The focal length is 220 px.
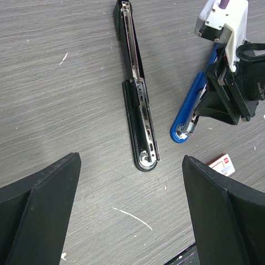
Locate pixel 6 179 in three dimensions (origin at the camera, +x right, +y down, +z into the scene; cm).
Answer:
(-17.0, 6.3, 29.1)

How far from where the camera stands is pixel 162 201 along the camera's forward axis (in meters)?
0.372

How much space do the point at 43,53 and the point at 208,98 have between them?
257 mm

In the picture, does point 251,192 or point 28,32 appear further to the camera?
point 28,32

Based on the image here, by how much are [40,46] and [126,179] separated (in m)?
0.247

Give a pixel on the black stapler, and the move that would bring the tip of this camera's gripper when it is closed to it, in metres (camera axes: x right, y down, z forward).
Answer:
(139, 110), offset (0.012, -0.052, 0.197)

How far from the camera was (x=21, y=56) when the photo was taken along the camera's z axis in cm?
31.7

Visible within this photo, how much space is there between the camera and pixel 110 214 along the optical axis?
13.26 inches

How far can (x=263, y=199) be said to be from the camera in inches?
2.83

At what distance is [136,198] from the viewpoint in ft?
1.166

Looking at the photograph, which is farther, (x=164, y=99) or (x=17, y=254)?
(x=164, y=99)

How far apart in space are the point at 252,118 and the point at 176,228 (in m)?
0.290

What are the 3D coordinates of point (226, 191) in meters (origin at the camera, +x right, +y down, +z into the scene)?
(0.036, 0.023, 0.083)

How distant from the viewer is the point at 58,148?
1.052 feet

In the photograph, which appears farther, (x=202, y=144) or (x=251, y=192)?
(x=202, y=144)

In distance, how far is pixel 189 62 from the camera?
428mm

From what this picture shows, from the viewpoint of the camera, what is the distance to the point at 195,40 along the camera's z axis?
0.440m

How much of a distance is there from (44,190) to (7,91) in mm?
268
